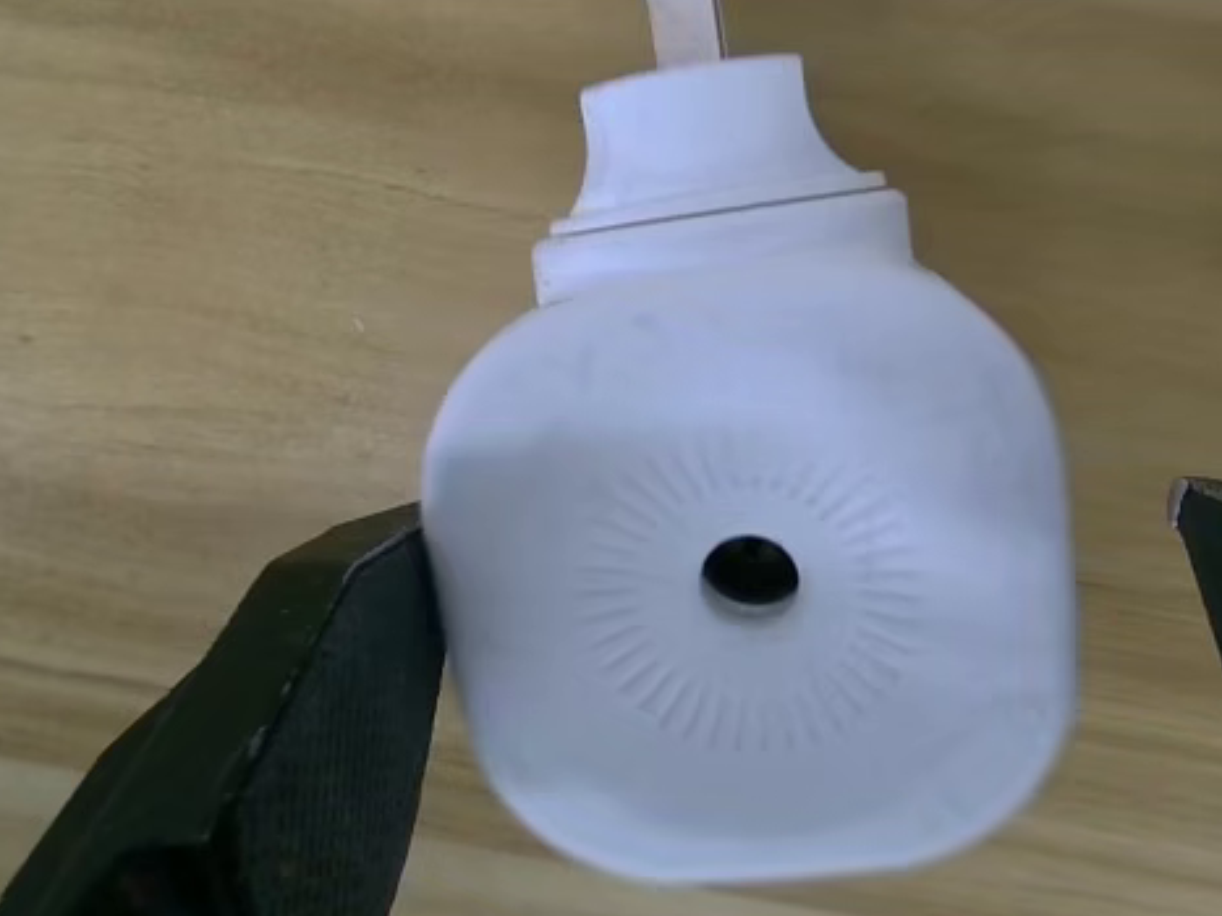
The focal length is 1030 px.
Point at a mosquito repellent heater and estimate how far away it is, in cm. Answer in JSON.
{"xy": [747, 574], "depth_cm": 9.0}
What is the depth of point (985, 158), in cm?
11.8
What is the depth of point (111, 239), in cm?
12.7
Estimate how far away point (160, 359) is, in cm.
13.0
